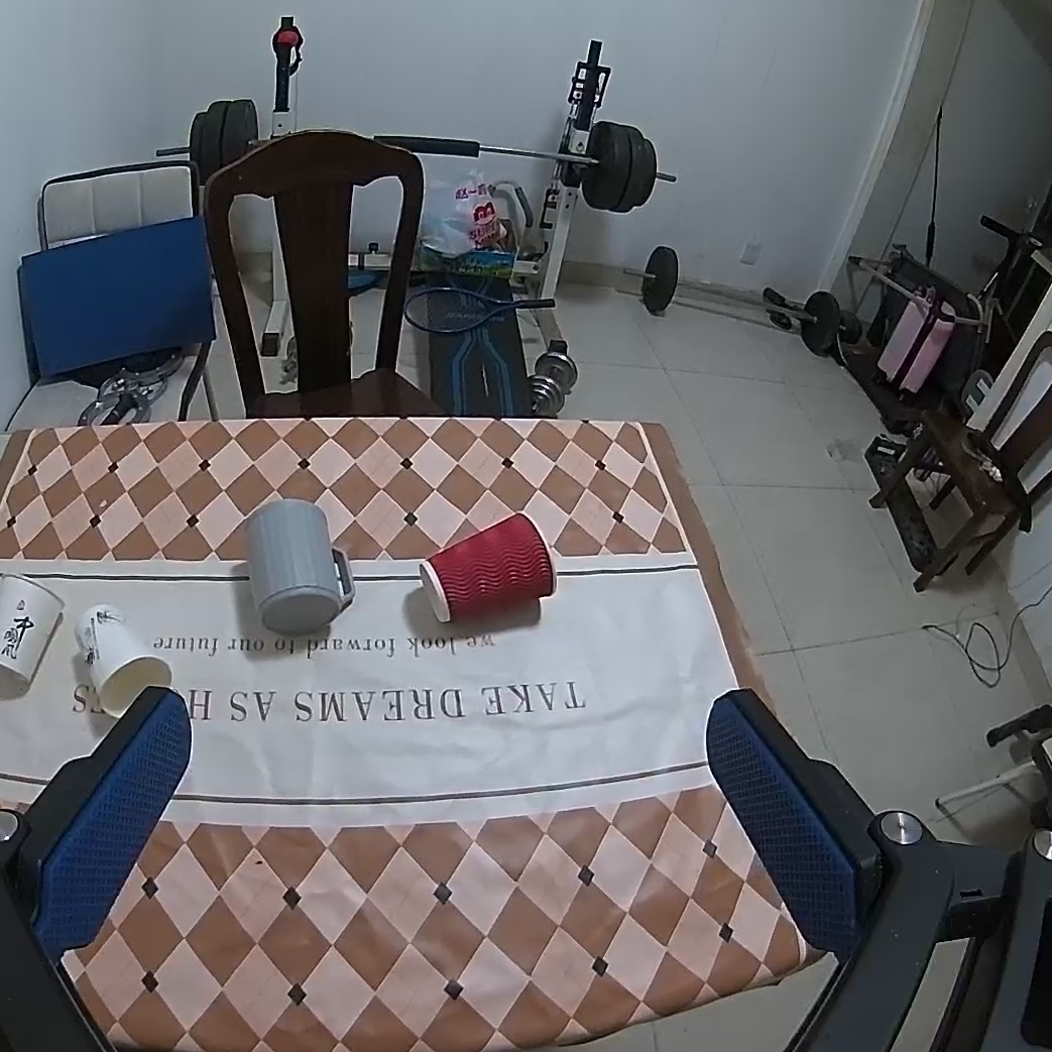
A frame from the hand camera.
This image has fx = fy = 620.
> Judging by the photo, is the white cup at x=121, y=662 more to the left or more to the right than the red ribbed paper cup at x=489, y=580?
left
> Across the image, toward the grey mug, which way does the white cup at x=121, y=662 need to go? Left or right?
right
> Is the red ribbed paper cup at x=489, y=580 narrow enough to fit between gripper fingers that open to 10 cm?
yes
